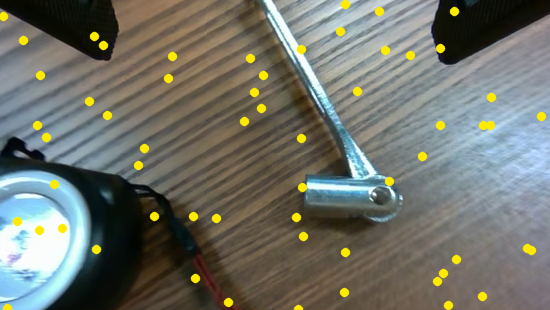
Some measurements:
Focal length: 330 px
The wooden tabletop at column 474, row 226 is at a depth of 12.5 cm.
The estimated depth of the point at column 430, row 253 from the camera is 12.3 cm.
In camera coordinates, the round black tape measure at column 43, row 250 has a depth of 9.2 cm.
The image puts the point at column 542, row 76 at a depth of 14.3 cm.
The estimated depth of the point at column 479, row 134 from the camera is 13.6 cm.
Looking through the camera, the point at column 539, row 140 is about 13.5 cm away.
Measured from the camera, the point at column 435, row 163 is 13.3 cm away.
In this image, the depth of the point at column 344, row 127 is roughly 13.9 cm.
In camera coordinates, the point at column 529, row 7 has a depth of 6.3 cm.
